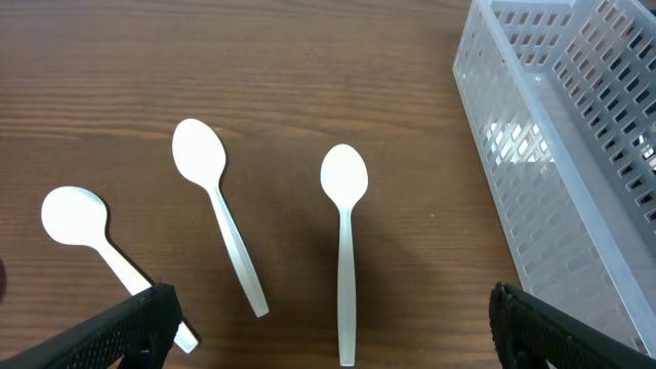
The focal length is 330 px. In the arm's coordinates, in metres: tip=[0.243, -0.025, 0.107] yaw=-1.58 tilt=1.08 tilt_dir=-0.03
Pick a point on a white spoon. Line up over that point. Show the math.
White spoon: at (74, 210)
Going straight down, the gripper lands at: (317, 362)
Offset right in the image ≈ -0.178 m
Offset up in the image ≈ 0.093 m
Image right, in the arm's axes = (cos(yaw), sin(yaw)) = (cos(-1.58), sin(-1.58)) = (-0.009, -1.000)
Image up, in the arm's axes = (-sin(yaw), cos(yaw)) = (1.000, -0.009)
Move = offset right * image right + offset up * image up = -0.178 * (-0.009, -1.000) + 0.093 * (1.000, -0.009) = (0.095, 0.177) m
New position = tip + move = (0.243, -0.025) + (0.095, 0.177) = (0.338, 0.152) m
Length of the move = sqrt(0.095^2 + 0.177^2) = 0.201 m
Lined up to begin with (within 0.02 m)? 0.201 >= 0.02, so no
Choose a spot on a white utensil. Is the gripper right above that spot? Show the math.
White utensil: at (199, 153)
Going straight down, the gripper lands at: (317, 362)
Offset right in the image ≈ -0.099 m
Offset up in the image ≈ 0.147 m
Image right, in the arm's axes = (cos(yaw), sin(yaw)) = (cos(-1.58), sin(-1.58)) = (-0.009, -1.000)
Image up, in the arm's axes = (-sin(yaw), cos(yaw)) = (1.000, -0.009)
Move = offset right * image right + offset up * image up = -0.099 * (-0.009, -1.000) + 0.147 * (1.000, -0.009) = (0.148, 0.098) m
New position = tip + move = (0.243, -0.025) + (0.148, 0.098) = (0.391, 0.073) m
Length of the move = sqrt(0.148^2 + 0.098^2) = 0.178 m
Lined up (within 0.02 m)? 0.178 >= 0.02, so no
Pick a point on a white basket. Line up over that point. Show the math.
White basket: at (555, 72)
Going straight down, the gripper lands at: (317, 362)
Offset right in the image ≈ 0.236 m
Offset up in the image ≈ 0.266 m
Image right, in the arm's axes = (cos(yaw), sin(yaw)) = (cos(-1.58), sin(-1.58)) = (-0.009, -1.000)
Image up, in the arm's axes = (-sin(yaw), cos(yaw)) = (1.000, -0.009)
Move = offset right * image right + offset up * image up = 0.236 * (-0.009, -1.000) + 0.266 * (1.000, -0.009) = (0.264, -0.238) m
New position = tip + move = (0.243, -0.025) + (0.264, -0.238) = (0.507, -0.263) m
Length of the move = sqrt(0.264^2 + (-0.238)^2) = 0.355 m
Lined up to begin with (within 0.02 m)? 0.355 >= 0.02, so no
